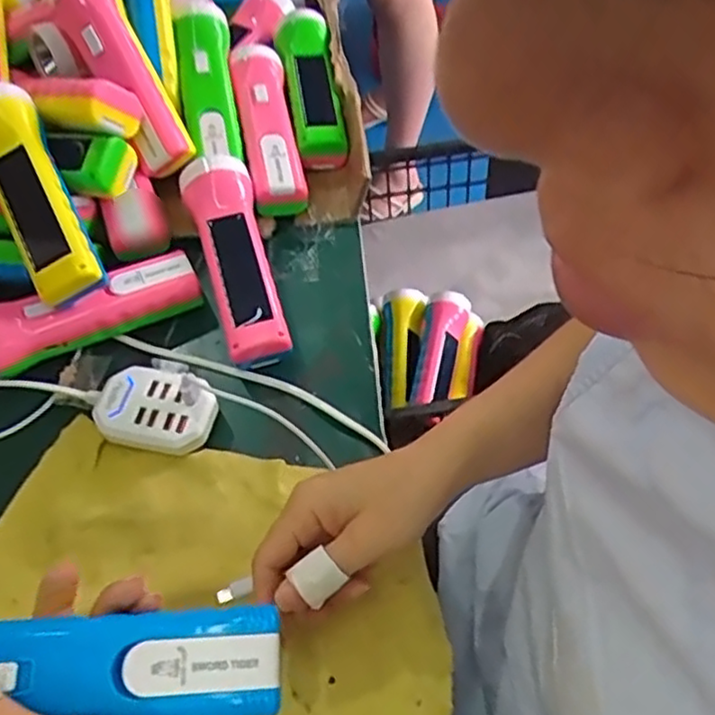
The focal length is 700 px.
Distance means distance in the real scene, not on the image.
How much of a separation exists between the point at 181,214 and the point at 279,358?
0.544 feet

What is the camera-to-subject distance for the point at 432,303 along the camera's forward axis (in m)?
0.838

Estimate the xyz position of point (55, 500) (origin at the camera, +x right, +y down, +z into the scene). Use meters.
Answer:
(-0.185, 0.088, 0.428)

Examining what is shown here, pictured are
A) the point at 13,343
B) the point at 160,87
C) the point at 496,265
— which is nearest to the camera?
the point at 13,343

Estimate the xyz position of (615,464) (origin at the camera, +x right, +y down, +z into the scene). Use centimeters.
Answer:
(10.1, 4.2, 27.3)

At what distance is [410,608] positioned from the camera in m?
0.399

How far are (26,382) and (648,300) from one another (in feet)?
1.477

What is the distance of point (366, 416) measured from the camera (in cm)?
46.7

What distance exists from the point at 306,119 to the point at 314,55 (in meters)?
0.077

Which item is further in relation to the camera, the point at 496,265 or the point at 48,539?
the point at 496,265

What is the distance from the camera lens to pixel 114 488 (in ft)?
1.422

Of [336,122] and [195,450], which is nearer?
[195,450]

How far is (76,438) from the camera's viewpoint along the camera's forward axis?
457 mm

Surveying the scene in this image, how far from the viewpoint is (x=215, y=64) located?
57.5 cm

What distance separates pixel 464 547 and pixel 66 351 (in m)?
0.317

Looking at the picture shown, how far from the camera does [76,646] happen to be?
0.887ft

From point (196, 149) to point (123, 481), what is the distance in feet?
0.861

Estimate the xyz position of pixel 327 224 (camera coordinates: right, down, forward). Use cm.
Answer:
(-2.4, -10.7, 56.3)

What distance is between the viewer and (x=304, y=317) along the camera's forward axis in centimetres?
51.8

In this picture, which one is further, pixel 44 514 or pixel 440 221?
pixel 440 221

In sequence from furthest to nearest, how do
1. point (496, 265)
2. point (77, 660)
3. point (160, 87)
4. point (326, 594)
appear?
point (496, 265) > point (160, 87) > point (326, 594) > point (77, 660)

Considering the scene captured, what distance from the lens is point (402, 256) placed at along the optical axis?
39.54 inches

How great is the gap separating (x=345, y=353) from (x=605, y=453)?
0.790 feet
